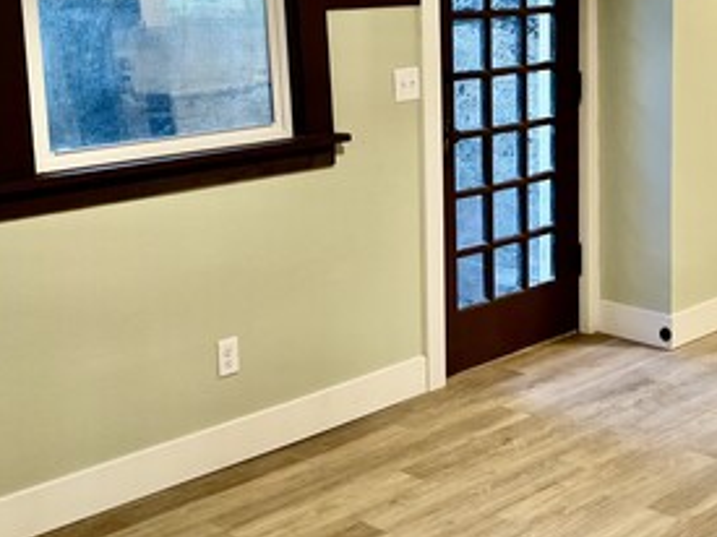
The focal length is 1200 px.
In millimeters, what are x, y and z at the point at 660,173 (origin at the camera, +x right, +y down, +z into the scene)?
(1171, -364, 4559)

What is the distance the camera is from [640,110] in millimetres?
4576

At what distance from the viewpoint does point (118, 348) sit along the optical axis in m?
3.56

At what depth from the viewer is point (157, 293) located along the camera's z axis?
11.8 feet

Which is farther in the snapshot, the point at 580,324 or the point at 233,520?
the point at 580,324

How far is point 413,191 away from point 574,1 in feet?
3.60

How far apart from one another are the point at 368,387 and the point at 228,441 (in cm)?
57

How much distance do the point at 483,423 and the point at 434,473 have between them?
1.37 ft

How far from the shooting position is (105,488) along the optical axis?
361 cm

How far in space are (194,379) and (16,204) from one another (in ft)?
2.58

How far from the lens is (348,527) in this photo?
3.42 metres

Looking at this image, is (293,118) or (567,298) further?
(567,298)

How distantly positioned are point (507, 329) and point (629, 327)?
0.53 metres

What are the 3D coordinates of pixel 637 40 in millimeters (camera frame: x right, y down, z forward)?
(1076, -878, 4509)

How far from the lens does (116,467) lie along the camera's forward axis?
3.62 m

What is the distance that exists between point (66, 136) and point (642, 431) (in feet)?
6.63

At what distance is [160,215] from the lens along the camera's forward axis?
356cm

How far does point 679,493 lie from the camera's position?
138 inches

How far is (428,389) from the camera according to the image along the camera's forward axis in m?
4.39

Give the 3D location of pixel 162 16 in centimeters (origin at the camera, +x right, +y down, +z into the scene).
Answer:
(-57, -74, 355)

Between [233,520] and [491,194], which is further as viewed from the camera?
[491,194]
